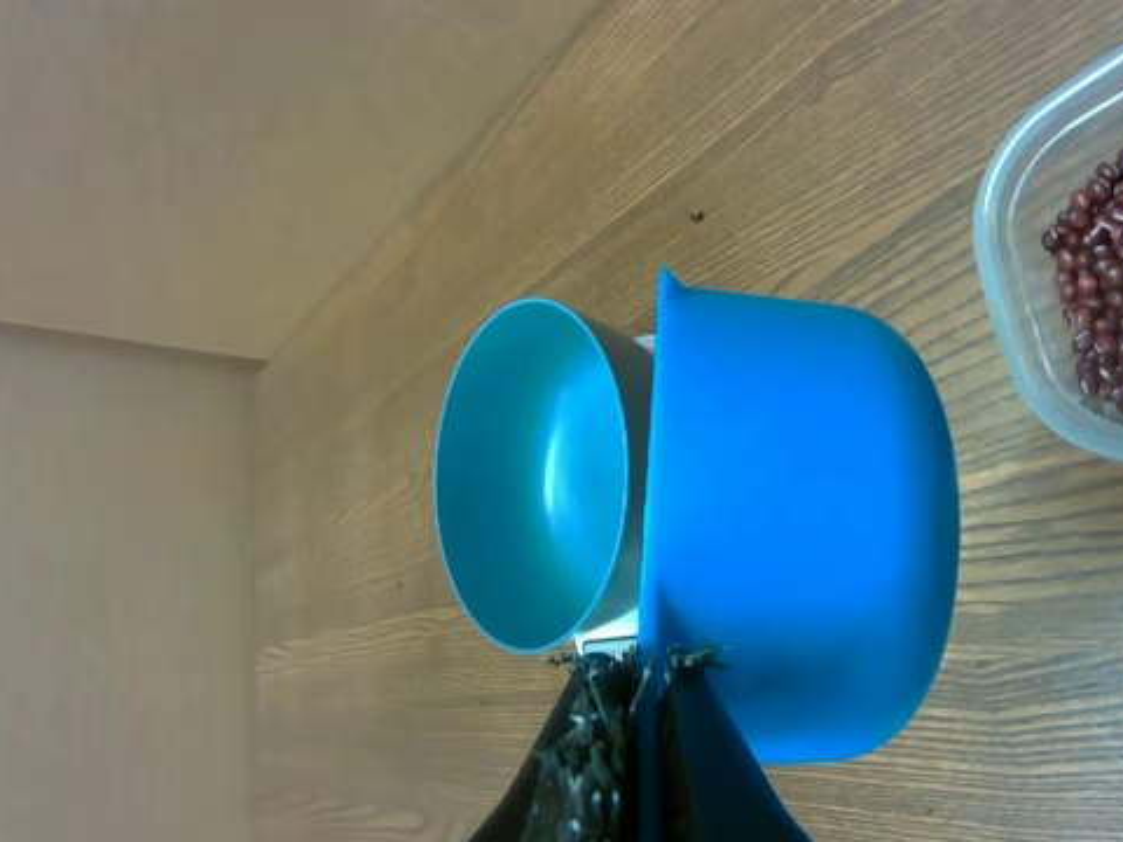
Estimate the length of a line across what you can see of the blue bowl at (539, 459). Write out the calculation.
Physical size ≈ 16.4 cm
Edges: (528, 652), (551, 301)
Size in pixels = √((551 − 528)² + (652 − 301)²) = 352 px
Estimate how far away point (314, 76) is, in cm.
54.6
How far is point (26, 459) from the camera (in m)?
0.84
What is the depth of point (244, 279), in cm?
80.5
